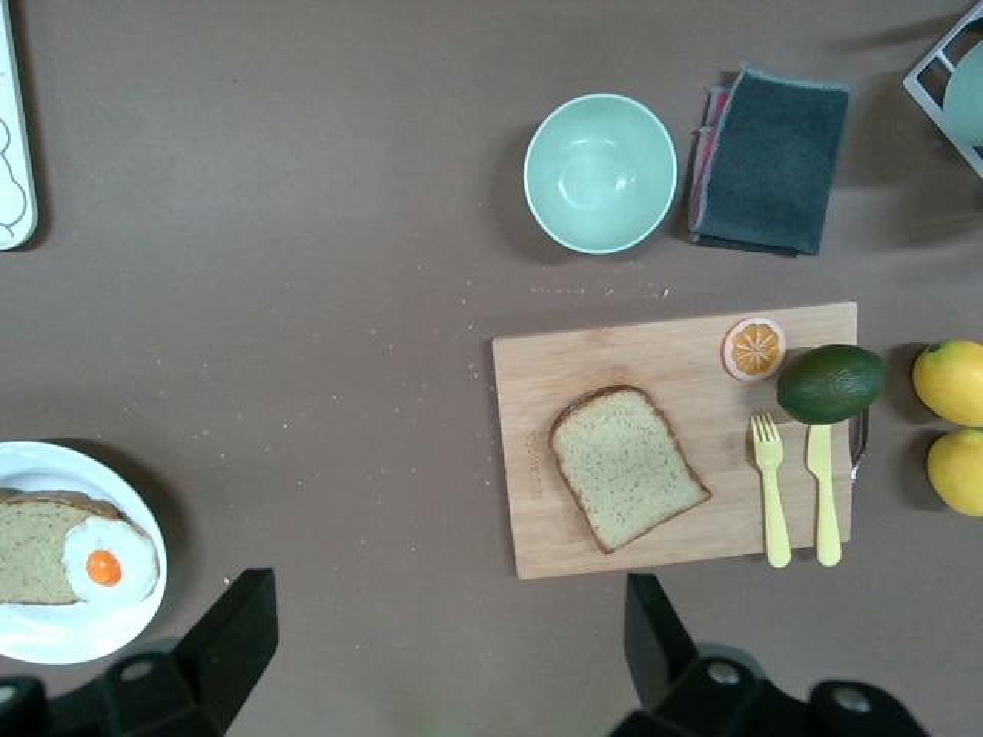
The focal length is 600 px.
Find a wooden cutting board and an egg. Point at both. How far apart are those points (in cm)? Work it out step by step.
Wooden cutting board: at (670, 360), depth ≈ 53.4 cm
Egg: at (108, 559), depth ≈ 53.4 cm
Gap in the image plane ≈ 53.9 cm
Depth gap = 53.4 - 53.4 = 0.0 cm
Straight-line distance = sqrt(gap in the image plane^2 + depth gap^2) = sqrt(53.9^2 + 0.0^2) = 53.9 cm
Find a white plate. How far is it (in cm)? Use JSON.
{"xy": [77, 633], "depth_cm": 56.4}
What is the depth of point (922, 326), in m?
0.541
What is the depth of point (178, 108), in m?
0.490
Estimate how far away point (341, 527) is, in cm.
57.3
